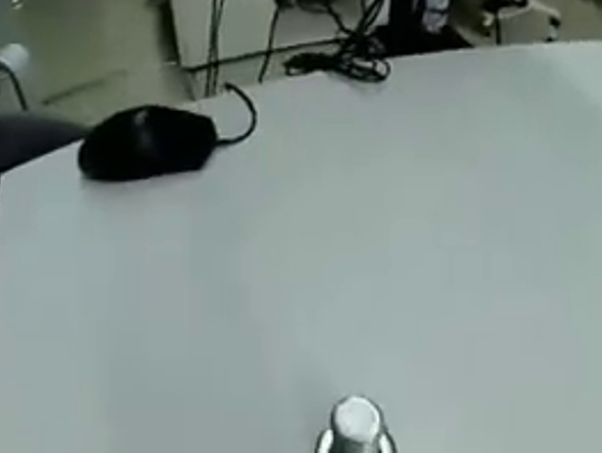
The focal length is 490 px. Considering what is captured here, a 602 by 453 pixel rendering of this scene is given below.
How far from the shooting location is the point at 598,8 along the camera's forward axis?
2.815m

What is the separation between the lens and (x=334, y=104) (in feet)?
1.297

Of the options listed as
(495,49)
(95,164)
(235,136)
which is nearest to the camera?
(95,164)

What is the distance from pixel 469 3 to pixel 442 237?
243.7 centimetres

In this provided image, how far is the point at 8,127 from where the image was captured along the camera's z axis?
2.369 feet

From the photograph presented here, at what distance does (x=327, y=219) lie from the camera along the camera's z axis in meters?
0.308

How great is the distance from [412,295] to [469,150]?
14.4 centimetres

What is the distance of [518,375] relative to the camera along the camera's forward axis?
0.227 m

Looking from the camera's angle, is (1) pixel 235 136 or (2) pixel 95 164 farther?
(1) pixel 235 136

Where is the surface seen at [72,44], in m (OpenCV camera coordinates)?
(-1.388, -1.082, 2.508)

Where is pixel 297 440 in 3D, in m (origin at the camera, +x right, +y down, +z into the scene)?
(-0.004, 0.101, 0.215)

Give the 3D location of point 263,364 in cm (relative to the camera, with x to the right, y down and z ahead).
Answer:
(-2.1, 7.0, 24.4)

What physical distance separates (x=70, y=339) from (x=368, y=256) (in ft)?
0.615

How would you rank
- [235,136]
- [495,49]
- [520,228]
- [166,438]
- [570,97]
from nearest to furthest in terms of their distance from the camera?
[166,438], [520,228], [235,136], [570,97], [495,49]

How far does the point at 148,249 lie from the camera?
0.302 m

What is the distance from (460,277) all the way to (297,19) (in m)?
2.237

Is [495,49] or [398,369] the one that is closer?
[398,369]

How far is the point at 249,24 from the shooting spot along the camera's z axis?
1903mm

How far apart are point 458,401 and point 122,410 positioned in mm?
174

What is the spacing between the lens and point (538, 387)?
221 mm

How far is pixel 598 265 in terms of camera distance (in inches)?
10.69

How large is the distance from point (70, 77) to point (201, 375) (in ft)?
8.040

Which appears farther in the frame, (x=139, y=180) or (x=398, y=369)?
(x=139, y=180)
